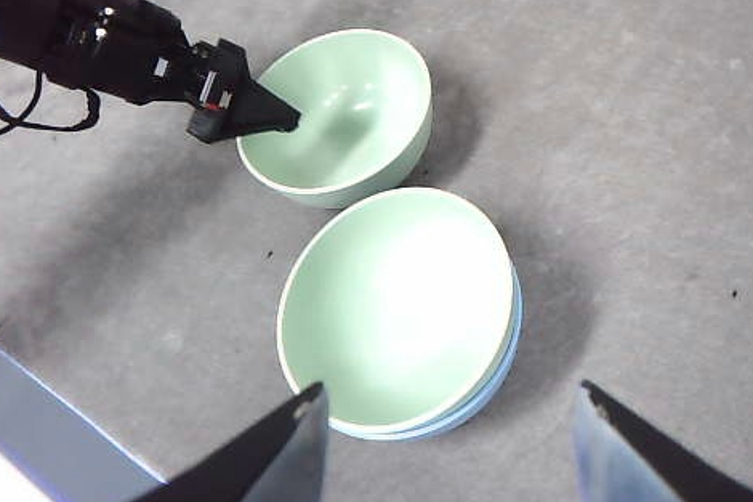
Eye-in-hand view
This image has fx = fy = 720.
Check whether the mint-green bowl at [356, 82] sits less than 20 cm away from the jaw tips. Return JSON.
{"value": false}
